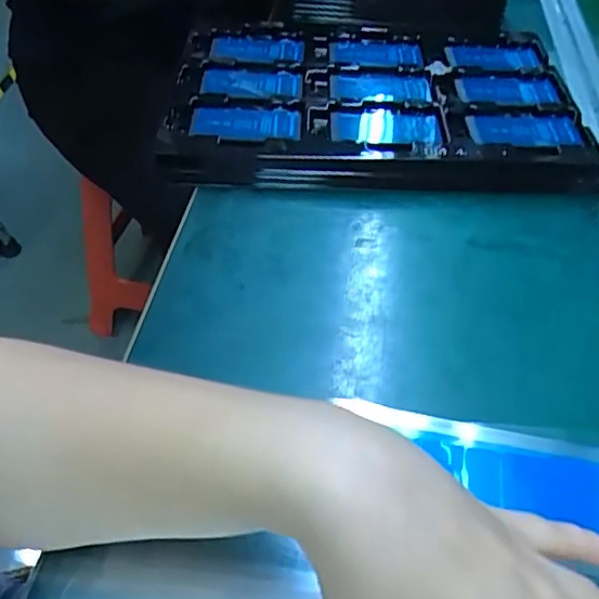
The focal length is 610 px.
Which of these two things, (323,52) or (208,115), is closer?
(208,115)

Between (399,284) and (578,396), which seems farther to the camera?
(399,284)

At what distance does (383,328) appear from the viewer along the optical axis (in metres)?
0.362

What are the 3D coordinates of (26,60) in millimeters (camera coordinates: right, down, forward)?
(-365, -320, 832)

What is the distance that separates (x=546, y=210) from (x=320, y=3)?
14.17 inches

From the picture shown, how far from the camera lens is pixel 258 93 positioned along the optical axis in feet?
1.728

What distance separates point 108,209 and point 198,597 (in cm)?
91.4

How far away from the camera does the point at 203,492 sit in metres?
0.208

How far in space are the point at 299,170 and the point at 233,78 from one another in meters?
0.138

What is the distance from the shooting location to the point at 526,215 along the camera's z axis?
1.425 feet

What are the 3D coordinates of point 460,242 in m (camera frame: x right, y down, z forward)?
(0.109, -0.039, 0.410)

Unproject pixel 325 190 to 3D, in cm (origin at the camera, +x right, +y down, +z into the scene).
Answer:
(1.9, -8.0, 44.7)

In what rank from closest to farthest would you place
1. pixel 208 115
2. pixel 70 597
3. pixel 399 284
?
pixel 70 597, pixel 399 284, pixel 208 115

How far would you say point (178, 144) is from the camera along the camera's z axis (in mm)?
459

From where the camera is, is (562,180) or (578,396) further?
(562,180)

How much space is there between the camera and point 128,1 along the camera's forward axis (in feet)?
2.164

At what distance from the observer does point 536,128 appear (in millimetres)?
477

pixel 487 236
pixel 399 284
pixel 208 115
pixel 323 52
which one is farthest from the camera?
pixel 323 52

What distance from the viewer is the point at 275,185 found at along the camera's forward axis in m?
0.448

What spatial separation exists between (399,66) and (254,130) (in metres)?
0.159

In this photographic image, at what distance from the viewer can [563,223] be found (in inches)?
16.61

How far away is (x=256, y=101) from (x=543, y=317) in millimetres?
290
